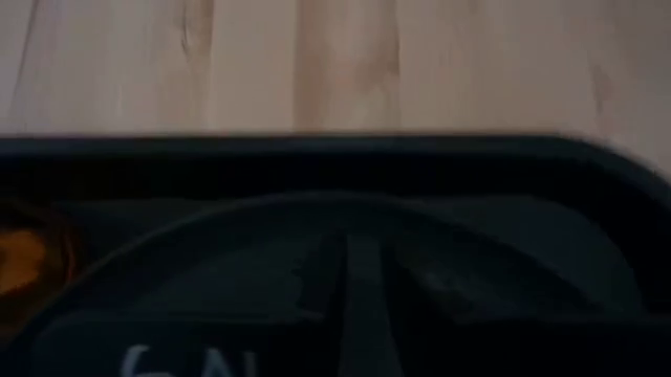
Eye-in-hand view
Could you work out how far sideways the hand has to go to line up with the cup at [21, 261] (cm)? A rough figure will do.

Left: 14 cm.

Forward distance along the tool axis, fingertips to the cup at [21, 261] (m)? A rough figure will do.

0.02 m.

